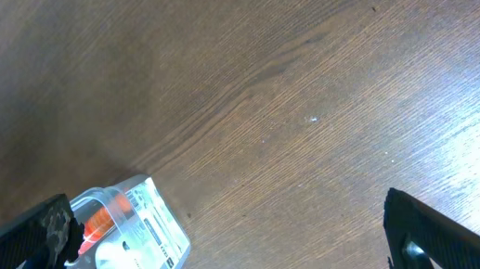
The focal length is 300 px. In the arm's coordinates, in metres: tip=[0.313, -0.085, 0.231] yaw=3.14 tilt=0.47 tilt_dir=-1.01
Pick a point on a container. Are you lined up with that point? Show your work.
Container: pixel (136, 237)
Going straight down, the gripper lands at: (275, 125)
Offset right in the image ≈ -0.124 m
Offset up in the image ≈ -0.103 m
Image right, in the arm's axes = (cos(yaw), sin(yaw)) = (cos(3.14), sin(3.14)) = (-1.000, 0.002)
Image up, in the arm's axes = (-sin(yaw), cos(yaw)) = (-0.002, -1.000)
Move = offset right · image right + offset up · image up = -0.124 · (-1.000, 0.002) + (-0.103) · (-0.002, -1.000) = (0.124, 0.103) m
Target = tip + move = (0.313, -0.085) + (0.124, 0.103) = (0.437, 0.018) m
Distance to move = √(0.124² + 0.103²) = 0.161 m
Lined up (within 0.02 m)? 0.161 ≥ 0.02, so no
